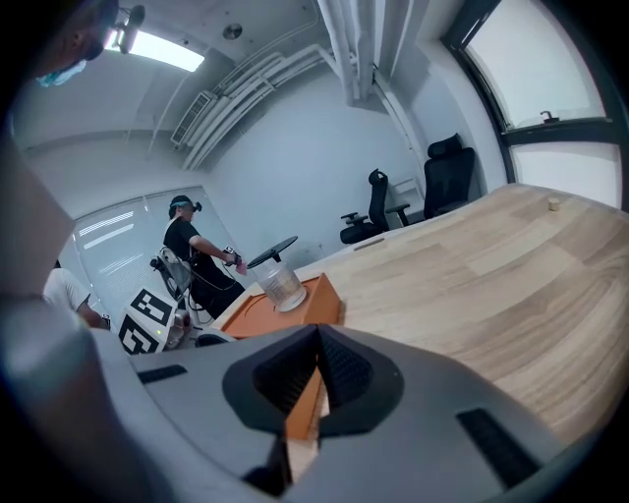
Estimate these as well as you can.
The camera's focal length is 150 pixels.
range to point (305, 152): 181.3cm.
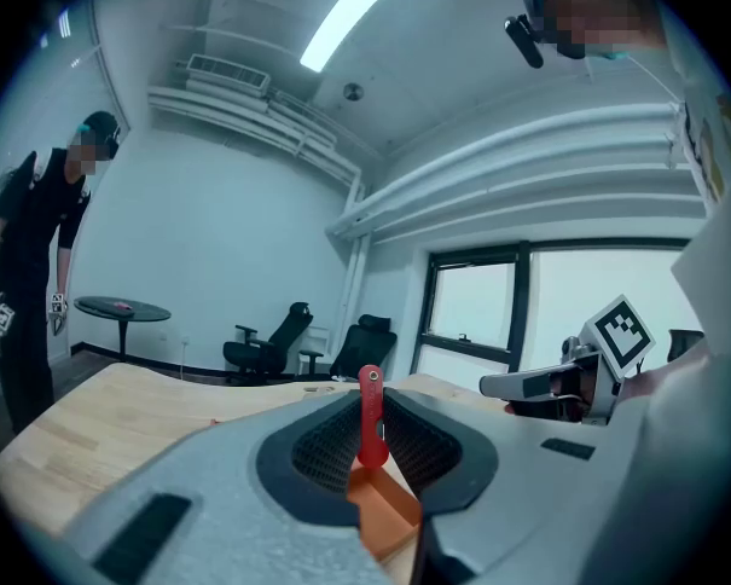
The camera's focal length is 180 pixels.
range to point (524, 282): 107.1cm.
